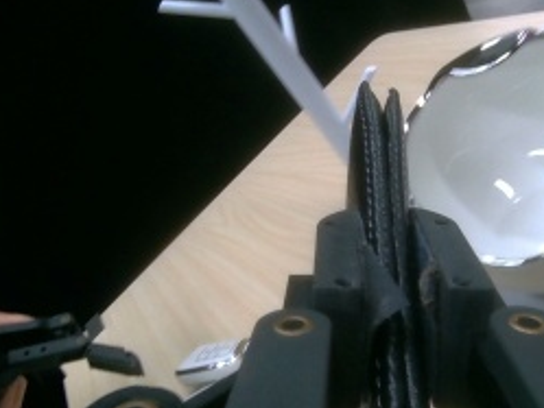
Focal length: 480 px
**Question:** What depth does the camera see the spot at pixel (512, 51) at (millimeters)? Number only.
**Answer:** 228

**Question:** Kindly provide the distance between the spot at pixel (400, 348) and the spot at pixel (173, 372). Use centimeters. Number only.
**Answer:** 36.8

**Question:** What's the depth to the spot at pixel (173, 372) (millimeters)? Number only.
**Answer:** 412

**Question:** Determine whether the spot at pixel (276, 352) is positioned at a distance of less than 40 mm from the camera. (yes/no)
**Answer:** No.

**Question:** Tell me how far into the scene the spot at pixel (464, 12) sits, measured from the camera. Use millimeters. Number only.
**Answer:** 1411

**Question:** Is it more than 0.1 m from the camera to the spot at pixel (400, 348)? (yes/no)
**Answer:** No.

